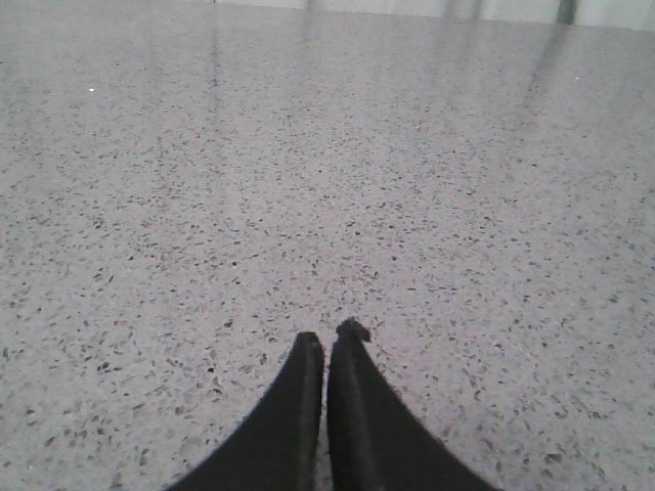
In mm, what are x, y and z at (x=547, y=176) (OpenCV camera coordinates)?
(122, -27, 284)

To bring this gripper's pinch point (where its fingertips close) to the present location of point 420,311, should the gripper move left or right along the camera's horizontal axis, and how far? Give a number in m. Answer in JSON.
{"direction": "right", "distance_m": 0.035}

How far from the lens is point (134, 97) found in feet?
1.107

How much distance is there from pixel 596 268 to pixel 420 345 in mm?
96

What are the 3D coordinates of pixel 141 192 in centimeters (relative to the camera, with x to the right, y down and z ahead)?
(-9.0, -1.6, 24.4)

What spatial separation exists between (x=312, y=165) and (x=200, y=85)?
0.137 metres

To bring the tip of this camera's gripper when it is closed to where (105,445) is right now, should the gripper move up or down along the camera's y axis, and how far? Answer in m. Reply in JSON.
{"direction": "down", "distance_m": 0.028}

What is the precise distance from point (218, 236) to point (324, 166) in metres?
0.084

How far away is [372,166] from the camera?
28.2 cm

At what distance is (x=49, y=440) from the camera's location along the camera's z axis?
141 millimetres

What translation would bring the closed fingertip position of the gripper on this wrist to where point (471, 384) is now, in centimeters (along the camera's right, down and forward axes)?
(4.7, 1.9, 5.0)

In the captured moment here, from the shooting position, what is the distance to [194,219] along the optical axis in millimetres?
229

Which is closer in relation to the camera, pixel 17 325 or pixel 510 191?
pixel 17 325

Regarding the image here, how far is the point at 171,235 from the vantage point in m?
0.219

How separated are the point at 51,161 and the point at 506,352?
23.5 centimetres

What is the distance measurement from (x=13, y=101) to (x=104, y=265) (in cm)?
18.6

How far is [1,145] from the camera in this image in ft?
0.894

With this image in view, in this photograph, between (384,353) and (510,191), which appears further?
(510,191)

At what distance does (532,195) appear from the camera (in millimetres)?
266

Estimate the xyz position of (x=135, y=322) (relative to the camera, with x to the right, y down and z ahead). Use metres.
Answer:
(-0.067, 0.034, 0.178)

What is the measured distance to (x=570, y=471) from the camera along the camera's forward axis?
14.4 centimetres

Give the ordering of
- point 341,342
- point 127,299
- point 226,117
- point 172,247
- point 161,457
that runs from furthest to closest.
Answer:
point 226,117 > point 172,247 > point 127,299 > point 161,457 > point 341,342

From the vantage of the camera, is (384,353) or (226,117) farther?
(226,117)

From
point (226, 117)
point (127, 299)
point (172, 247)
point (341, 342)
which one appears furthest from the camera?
point (226, 117)

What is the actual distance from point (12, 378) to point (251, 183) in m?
0.135

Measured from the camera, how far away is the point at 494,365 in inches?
6.82

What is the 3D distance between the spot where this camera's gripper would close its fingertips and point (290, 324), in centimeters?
6.6
